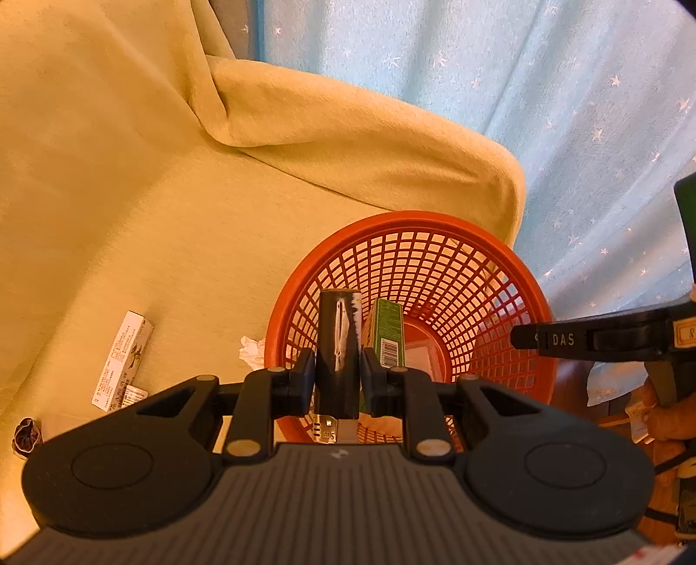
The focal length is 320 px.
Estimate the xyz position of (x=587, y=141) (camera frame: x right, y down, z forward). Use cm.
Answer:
(43.3, -26.5, 41.3)

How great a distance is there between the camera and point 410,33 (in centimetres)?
37.7

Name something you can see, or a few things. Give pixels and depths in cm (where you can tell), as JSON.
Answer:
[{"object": "red mesh basket", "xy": [435, 220]}, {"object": "white carton", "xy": [123, 360], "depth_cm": 29.5}, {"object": "crumpled tissue", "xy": [251, 350], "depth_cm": 35.0}, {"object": "dark wrapper", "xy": [26, 436]}, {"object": "green box", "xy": [388, 327]}, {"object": "black tube", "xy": [336, 330], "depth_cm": 14.1}]

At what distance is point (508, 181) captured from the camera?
381mm

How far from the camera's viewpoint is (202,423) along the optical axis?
7.5 centimetres

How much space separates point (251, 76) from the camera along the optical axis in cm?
39.0

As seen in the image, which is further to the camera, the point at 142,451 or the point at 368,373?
the point at 368,373

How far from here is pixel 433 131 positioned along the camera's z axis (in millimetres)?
377

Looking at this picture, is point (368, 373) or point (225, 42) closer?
point (368, 373)

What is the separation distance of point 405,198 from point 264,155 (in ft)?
0.798

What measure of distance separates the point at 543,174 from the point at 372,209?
0.350 m

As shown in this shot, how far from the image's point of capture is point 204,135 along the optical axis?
477 mm

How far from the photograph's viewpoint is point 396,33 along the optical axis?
1.254 ft

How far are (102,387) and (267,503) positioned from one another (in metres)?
0.357

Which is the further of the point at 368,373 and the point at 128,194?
the point at 128,194

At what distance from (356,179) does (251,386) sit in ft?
1.419

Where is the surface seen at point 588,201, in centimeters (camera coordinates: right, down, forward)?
(48.5, -17.6, 49.6)

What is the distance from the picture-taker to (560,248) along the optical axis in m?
0.613
